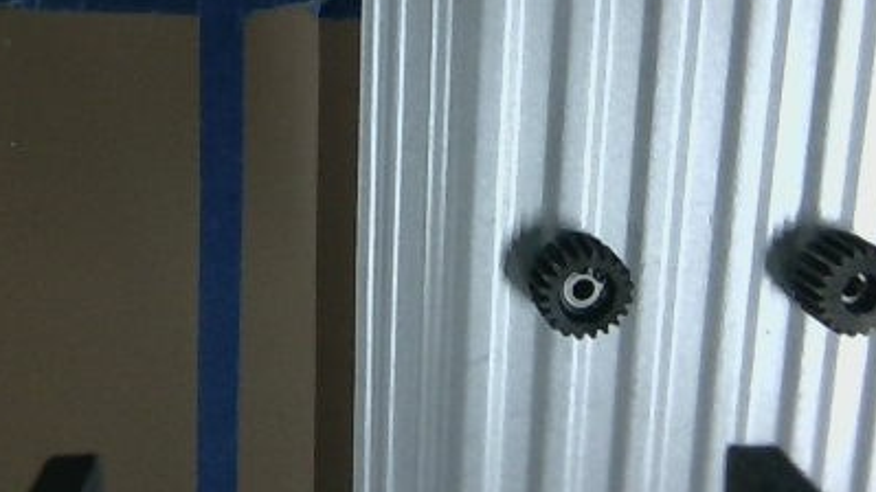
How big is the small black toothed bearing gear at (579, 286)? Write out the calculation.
Actual size ≈ 2.2 cm
Edges: (542, 249), (615, 322)
Size in pixels = √((615 − 542)² + (322 − 249)²) = 103 px
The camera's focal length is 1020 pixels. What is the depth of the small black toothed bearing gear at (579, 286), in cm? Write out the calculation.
Depth = focal length × actual size / size in pixels = 1020 × 2.2 / 103 = 21.8 cm
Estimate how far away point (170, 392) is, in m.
0.244
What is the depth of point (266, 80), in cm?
22.9
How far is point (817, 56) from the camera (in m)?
0.229
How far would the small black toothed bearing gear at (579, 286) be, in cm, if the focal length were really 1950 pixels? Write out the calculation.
Depth = focal length × actual size / size in pixels = 1950 × 2.2 / 103 = 41.7 cm
